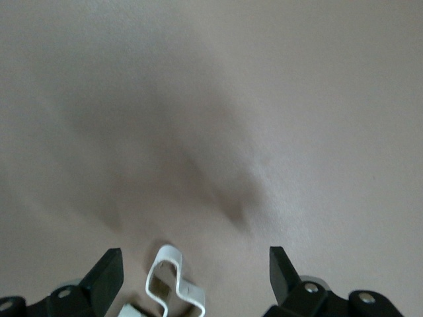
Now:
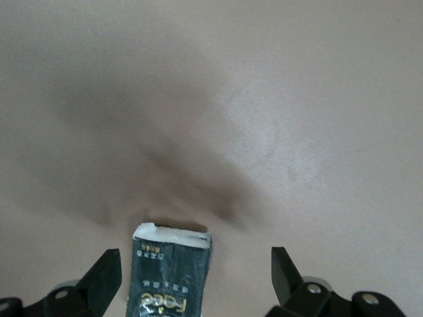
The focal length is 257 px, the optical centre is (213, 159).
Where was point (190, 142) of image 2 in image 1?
[165, 240]
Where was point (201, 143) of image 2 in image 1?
[174, 243]
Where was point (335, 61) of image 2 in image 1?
[311, 197]
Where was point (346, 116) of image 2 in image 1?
[312, 246]
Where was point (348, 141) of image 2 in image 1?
[311, 269]
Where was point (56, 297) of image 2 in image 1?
on the gripper
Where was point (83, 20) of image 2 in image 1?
[95, 117]
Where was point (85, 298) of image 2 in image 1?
on the gripper
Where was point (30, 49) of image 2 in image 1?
[42, 130]
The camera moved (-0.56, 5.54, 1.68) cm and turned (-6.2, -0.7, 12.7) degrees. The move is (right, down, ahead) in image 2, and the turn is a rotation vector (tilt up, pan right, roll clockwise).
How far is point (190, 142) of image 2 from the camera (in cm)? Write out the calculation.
Same point in image 1: (165, 240)
Lens distortion: small
Without the rotation = (165, 240) rotated by (6.2, 0.7, -12.7) degrees = (185, 218)
Parallax in y = 218 − 142 = 76 px
Pixels from centre = 218 − 159 = 59 px
Depth = (focal length × move down − pixels from centre × move ahead) ÷ parallax = (257 × 5.54 − 59 × 1.68) ÷ 76 = (1423.78 − 99.12) ÷ 76 = 1324.66 ÷ 76 = 17.4 cm
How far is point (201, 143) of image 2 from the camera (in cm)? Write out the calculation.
Same point in image 1: (174, 243)
Lens distortion: small
Without the rotation = (174, 243) rotated by (6.2, 0.7, -12.7) degrees = (194, 219)
Parallax in y = 219 − 143 = 76 px
Pixels from centre = 219 − 159 = 60 px
Depth = (focal length × move down − pixels from centre × move ahead) ÷ parallax = (257 × 5.54 − 60 × 1.68) ÷ 76 = (1423.78 − 100.8) ÷ 76 = 1322.98 ÷ 76 = 17.4 cm
